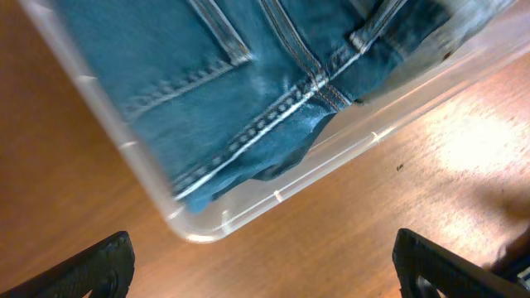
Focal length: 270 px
Before approaching the container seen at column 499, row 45, how far must I move horizontally and vertically to be lined up? Answer: Right: 290 mm, up: 43 mm.
What about the blue garment seen at column 225, row 74, within 60 mm of the jaw tips? Answer: No.
how far forward along the gripper's axis is the container relative to the finger tips Answer: 284 mm.
